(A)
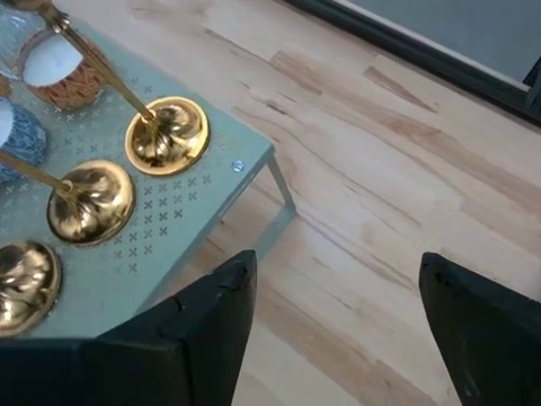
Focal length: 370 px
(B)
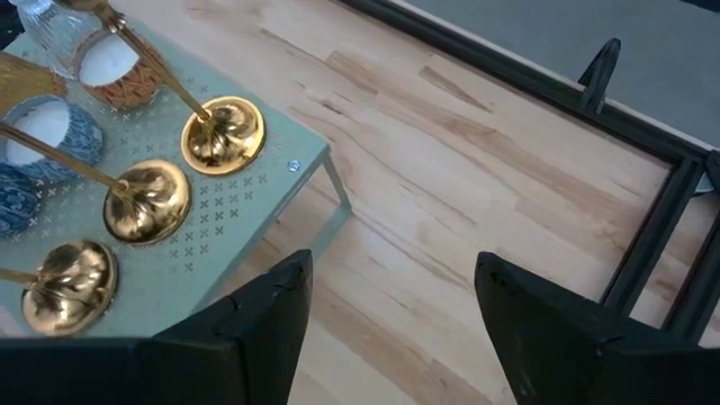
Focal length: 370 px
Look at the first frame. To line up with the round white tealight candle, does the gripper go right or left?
Left.
